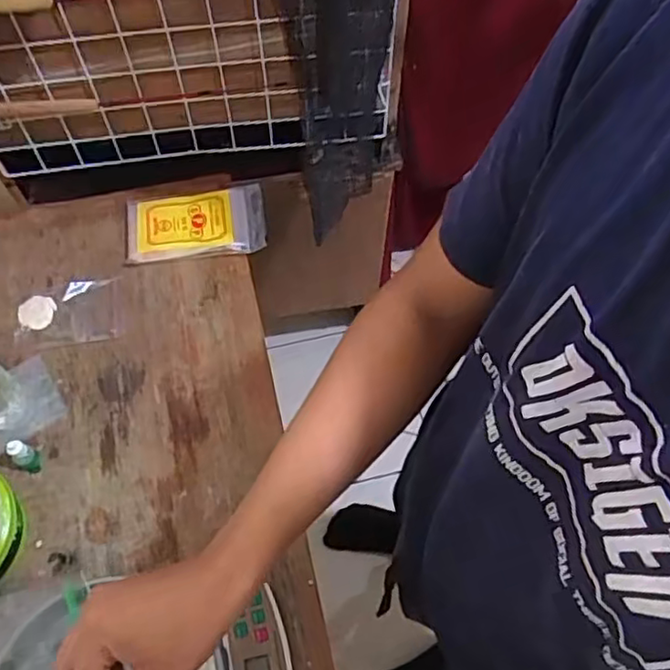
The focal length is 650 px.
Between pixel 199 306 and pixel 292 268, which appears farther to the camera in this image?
pixel 292 268

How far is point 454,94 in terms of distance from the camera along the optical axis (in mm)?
1541

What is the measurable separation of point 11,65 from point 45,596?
0.660m

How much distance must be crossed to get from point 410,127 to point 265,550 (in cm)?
130.6

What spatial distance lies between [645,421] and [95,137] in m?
0.899

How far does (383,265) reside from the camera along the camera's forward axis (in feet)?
4.531

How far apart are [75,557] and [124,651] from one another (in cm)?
38.1

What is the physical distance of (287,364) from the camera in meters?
1.628

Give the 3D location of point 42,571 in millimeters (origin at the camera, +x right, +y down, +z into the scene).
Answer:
(-326, 264, 723)

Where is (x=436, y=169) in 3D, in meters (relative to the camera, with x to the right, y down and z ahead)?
(0.264, -0.429, 1.679)

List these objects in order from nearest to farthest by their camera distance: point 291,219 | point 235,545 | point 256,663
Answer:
point 235,545, point 256,663, point 291,219

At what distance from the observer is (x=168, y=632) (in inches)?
15.86

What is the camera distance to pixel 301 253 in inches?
49.60

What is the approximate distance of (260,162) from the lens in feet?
3.433

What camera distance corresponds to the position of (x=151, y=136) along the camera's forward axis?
971 mm

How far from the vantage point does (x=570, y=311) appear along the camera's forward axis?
304mm

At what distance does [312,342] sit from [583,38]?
1388 millimetres

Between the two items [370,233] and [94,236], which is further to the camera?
[370,233]

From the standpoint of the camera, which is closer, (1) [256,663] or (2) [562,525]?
(2) [562,525]

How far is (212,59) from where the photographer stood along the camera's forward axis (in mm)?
881

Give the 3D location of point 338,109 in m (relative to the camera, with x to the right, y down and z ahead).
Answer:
(0.005, -0.334, 0.957)

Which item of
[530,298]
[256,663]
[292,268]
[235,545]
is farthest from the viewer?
[292,268]

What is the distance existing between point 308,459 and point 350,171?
730mm
